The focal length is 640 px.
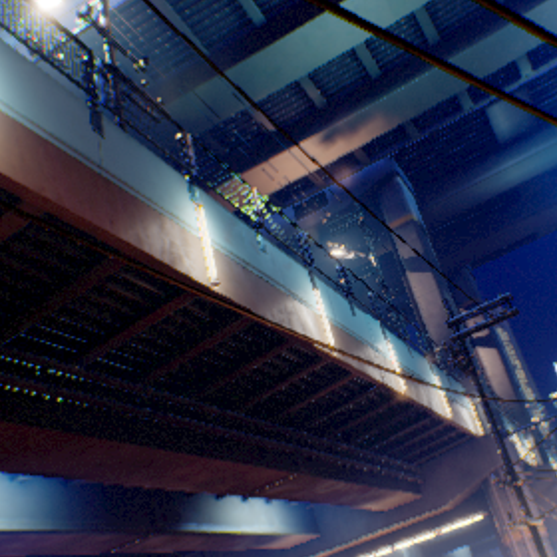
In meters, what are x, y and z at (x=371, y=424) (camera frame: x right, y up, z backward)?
(3.42, -5.26, -22.37)

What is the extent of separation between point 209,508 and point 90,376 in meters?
12.7

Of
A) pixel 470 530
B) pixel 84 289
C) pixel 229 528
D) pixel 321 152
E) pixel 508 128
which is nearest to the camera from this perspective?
pixel 84 289

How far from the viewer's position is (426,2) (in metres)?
24.2

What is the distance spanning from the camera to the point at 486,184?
37254mm

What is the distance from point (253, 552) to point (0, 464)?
21234mm

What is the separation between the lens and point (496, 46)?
87.5 ft

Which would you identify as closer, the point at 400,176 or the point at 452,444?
the point at 452,444

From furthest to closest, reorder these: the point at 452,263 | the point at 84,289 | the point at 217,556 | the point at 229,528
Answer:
the point at 452,263, the point at 217,556, the point at 229,528, the point at 84,289

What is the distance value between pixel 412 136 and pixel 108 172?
24635 mm

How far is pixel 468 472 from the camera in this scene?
1072 inches

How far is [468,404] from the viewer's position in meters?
28.3

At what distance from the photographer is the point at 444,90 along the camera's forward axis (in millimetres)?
28313

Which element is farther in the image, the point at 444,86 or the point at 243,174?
the point at 243,174

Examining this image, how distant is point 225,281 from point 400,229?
22.9 meters

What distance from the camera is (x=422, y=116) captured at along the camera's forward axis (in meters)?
32.0

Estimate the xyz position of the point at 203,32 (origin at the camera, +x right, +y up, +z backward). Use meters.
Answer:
(-2.65, 9.46, -25.74)

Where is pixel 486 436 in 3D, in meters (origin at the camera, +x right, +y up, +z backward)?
(9.45, -7.16, -27.36)

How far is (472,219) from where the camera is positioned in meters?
43.4

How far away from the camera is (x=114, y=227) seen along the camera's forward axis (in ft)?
34.0

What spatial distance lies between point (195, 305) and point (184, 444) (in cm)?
389

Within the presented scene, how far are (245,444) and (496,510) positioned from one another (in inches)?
589
